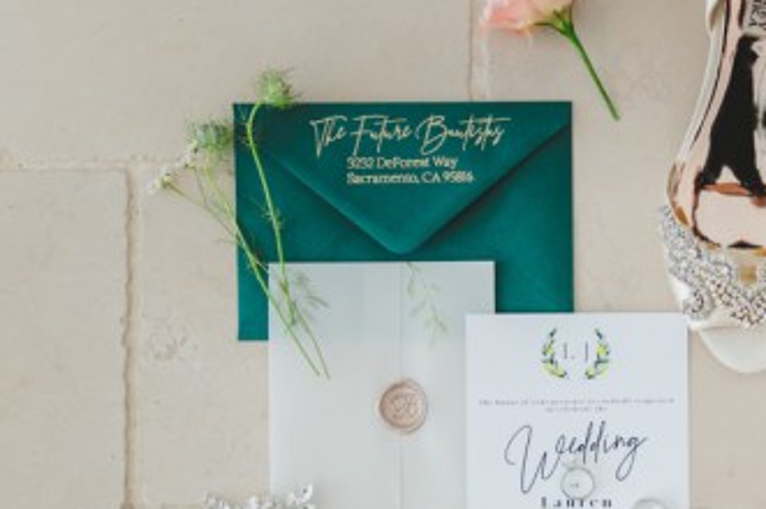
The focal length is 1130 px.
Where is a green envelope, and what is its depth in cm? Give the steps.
Location: (413, 193)
Opposite edges: (237, 186), (570, 197)
Span in pixels = √((570 - 237)² + (197 - 186)²) = 333 px
True span ≈ 18.2 cm
Distance from the camera = focal length × true span / span in pixels = 1130 × 18.2 / 333 = 61.8 cm
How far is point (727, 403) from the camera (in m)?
0.62
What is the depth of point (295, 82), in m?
0.62
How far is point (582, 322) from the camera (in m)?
0.62
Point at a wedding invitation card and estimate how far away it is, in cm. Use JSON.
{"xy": [577, 470], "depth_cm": 61.5}
